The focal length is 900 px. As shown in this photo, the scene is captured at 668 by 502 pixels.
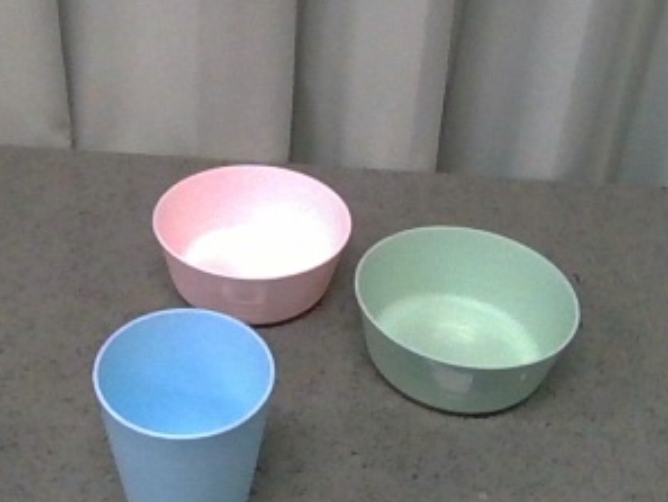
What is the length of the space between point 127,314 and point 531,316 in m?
0.234

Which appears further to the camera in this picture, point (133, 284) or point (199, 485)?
point (133, 284)

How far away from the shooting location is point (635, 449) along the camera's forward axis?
0.482 metres

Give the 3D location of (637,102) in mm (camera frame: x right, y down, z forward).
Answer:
(235, -117, 723)

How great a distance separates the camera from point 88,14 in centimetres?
63.0

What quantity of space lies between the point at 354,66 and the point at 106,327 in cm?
27.6

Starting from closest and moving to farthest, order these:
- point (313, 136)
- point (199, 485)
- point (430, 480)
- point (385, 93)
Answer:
point (199, 485) → point (430, 480) → point (385, 93) → point (313, 136)

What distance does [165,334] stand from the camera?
41.4cm

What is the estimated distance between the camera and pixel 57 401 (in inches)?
18.53

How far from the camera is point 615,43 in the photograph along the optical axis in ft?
2.197

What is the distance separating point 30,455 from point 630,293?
1.223 ft

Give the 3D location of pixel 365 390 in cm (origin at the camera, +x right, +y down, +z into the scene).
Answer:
(1.6, 7.4, 49.7)

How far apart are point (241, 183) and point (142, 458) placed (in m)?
0.258

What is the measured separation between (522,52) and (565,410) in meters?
0.292

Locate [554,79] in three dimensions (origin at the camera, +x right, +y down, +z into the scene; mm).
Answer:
(160, -126, 669)

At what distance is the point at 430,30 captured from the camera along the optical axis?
24.73 inches

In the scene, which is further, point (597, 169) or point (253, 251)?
point (597, 169)

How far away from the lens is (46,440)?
449mm

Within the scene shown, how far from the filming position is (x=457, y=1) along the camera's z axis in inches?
25.02

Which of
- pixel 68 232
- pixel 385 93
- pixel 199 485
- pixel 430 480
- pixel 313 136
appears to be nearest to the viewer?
pixel 199 485

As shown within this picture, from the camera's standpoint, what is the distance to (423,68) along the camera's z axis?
0.646 meters

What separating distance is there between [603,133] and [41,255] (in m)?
0.436

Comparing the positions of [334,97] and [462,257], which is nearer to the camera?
[462,257]
